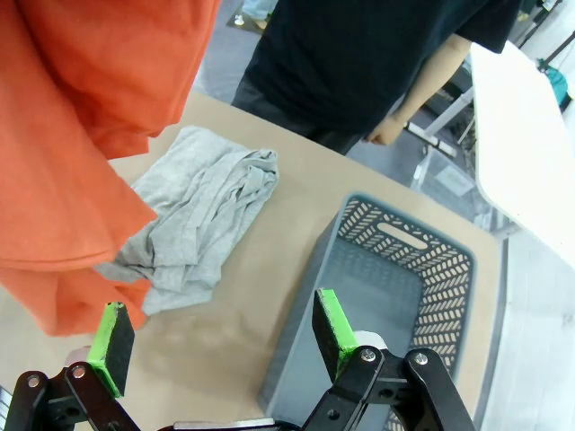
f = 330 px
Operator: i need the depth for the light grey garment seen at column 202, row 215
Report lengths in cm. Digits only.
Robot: 44.0
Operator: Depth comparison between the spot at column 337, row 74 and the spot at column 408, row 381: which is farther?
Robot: spot at column 337, row 74
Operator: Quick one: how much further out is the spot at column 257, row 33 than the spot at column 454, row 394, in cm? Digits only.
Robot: 183.6
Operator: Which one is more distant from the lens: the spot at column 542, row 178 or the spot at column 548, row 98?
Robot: spot at column 548, row 98
